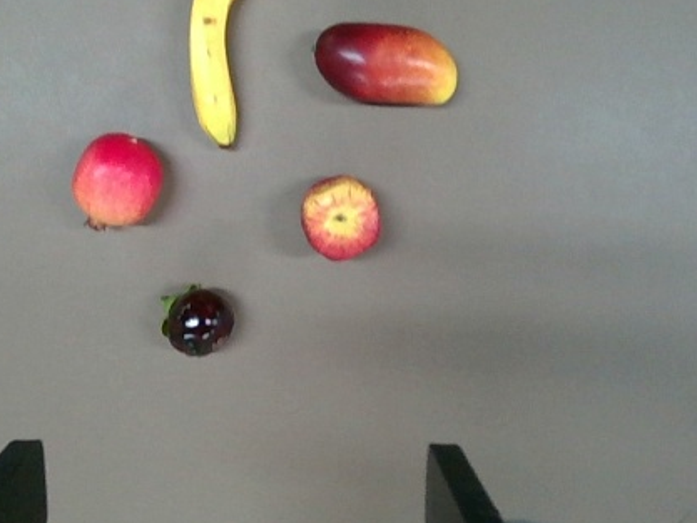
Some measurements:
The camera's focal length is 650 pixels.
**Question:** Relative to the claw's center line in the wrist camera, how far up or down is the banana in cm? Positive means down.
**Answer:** -20.1

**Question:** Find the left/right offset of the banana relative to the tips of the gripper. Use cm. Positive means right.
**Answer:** -4.3

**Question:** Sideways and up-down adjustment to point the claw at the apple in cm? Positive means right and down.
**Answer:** (6.4, -4.3)

